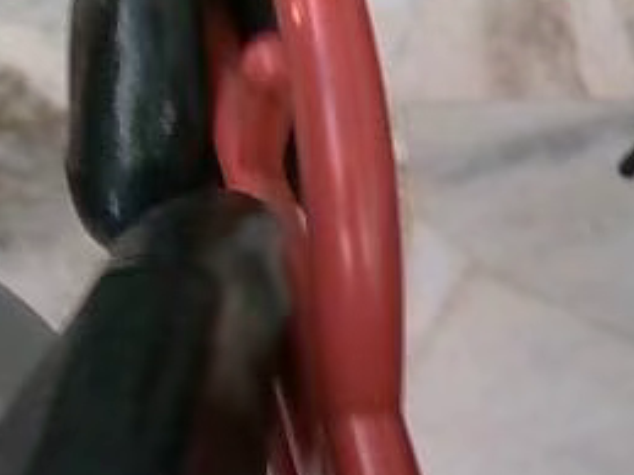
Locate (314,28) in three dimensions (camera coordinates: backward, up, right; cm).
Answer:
(-9.5, 2.0, 0.0)

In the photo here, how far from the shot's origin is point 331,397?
0.287ft

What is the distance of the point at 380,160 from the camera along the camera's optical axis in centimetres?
9.3

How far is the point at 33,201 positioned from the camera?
3.388 feet

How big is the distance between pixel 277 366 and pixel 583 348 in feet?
3.12

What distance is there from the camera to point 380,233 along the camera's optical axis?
9.1cm

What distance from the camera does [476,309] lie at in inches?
39.98

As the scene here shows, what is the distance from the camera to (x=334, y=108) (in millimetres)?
93

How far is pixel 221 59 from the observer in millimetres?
117

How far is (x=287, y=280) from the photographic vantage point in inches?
3.51

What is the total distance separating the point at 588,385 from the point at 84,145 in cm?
91.5

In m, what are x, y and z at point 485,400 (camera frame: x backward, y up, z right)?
(-0.956, -0.159, 0.167)

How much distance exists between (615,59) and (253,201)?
1.24 m

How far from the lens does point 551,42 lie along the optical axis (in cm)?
126.0

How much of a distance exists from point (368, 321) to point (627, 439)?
0.91 m

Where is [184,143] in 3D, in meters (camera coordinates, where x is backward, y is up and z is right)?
(-0.112, 0.011, -0.014)
